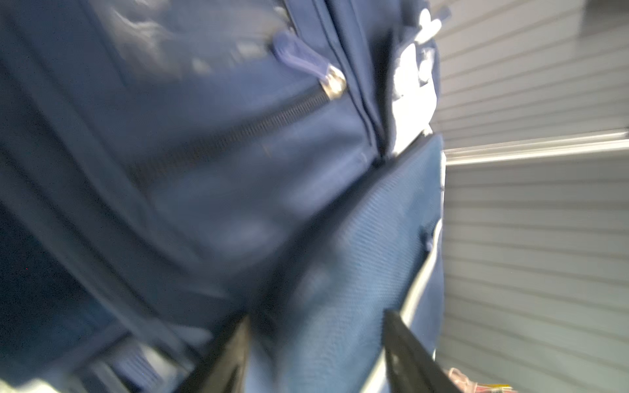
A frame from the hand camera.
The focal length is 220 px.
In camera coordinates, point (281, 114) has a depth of 10.5 centimetres.
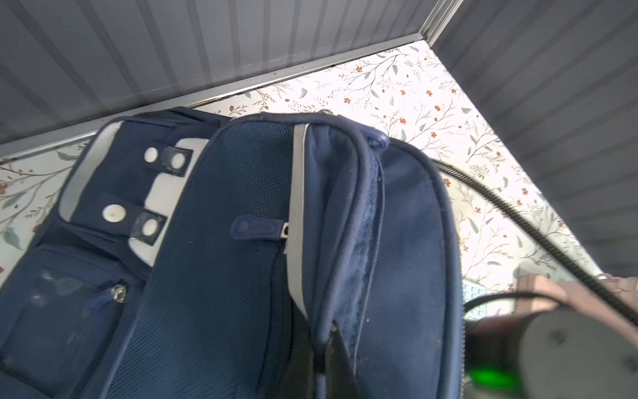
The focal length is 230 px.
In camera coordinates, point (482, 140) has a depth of 53.6 centimetres.
